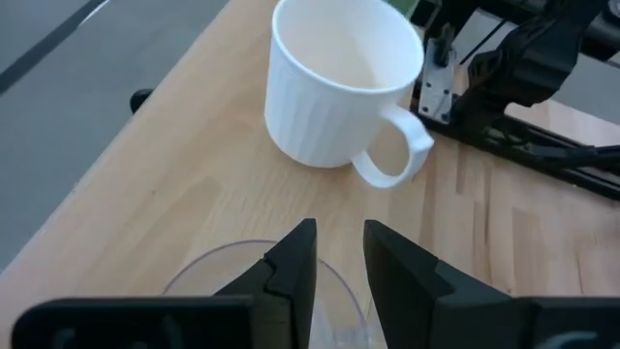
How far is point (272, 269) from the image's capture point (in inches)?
2.70

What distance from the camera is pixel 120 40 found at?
147.2cm

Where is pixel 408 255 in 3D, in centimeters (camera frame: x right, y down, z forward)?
(2.3, 1.9, 7.6)

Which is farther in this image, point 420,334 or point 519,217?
point 519,217

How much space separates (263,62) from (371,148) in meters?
0.12

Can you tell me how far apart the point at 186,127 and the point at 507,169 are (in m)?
0.46

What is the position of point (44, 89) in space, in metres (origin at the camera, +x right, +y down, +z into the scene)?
(-1.102, -0.360, 1.271)

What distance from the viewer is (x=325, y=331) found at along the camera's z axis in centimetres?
18.7

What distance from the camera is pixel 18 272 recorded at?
0.548ft

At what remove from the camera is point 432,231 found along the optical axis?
0.40 meters

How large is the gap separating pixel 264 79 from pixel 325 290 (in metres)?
0.17

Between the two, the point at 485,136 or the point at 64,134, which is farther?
the point at 64,134

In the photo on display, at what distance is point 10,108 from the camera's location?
120.8 centimetres

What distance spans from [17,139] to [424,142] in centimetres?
153.5

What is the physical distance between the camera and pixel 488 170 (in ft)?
1.53

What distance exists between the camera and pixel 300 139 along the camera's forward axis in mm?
198

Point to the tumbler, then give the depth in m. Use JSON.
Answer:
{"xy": [221, 269], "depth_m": 0.188}

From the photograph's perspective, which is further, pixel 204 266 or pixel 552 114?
pixel 552 114
